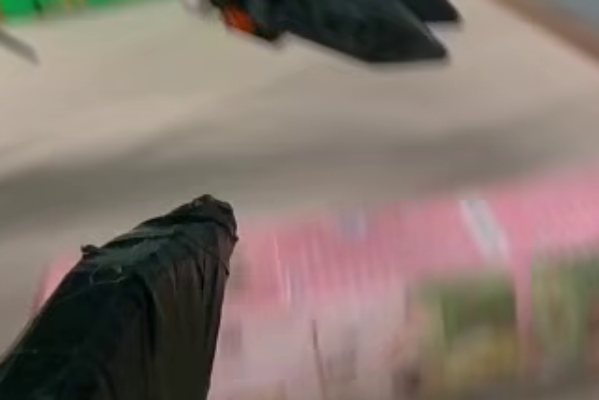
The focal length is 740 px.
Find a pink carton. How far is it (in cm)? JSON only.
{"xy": [394, 309], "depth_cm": 23.4}
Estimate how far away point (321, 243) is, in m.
0.250
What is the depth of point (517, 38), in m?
0.540
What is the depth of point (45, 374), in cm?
6.0
